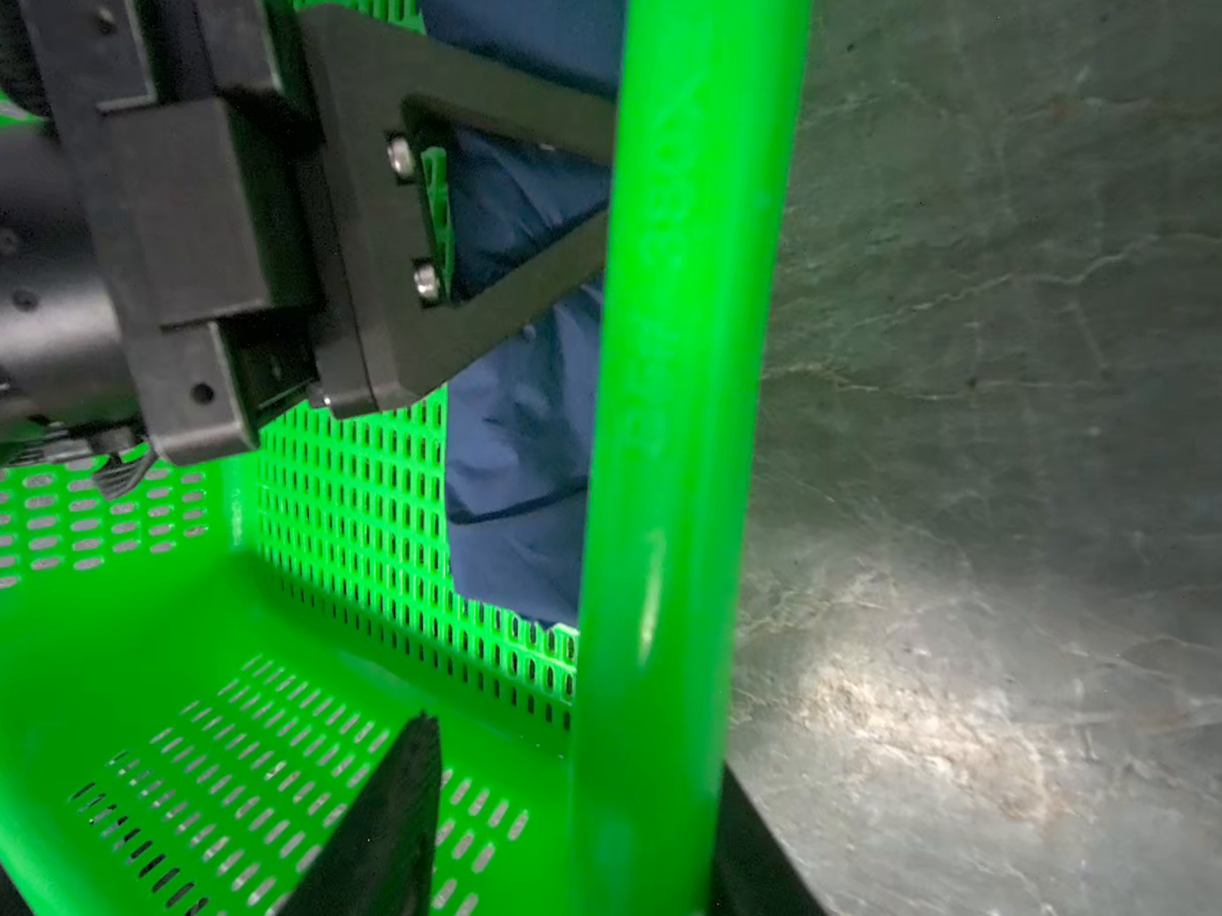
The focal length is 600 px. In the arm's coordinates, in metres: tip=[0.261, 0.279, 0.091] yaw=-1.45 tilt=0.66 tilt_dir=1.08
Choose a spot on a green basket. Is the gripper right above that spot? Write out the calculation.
Green basket: at (192, 645)
Spot straight below the gripper: (700, 583)
Error right in the picture ≈ -0.186 m
Error up in the picture ≈ -0.048 m
Picture right, in the arm's axes = (cos(yaw), sin(yaw)) = (cos(-1.45), sin(-1.45)) = (0.121, -0.993)
Picture up, in the arm's axes = (-sin(yaw), cos(yaw)) = (0.993, 0.121)
Move = error right × picture right + error up × picture up = -0.186 × (0.121, -0.993) + (-0.048) × (0.993, 0.121) = (-0.070, 0.179) m
New position = tip + move = (0.261, 0.279) + (-0.070, 0.179) = (0.191, 0.458) m
Length of the move = √((-0.070)² + 0.179²) = 0.192 m
Lined up (within 0.02 m)? 0.192 ≥ 0.02, so no
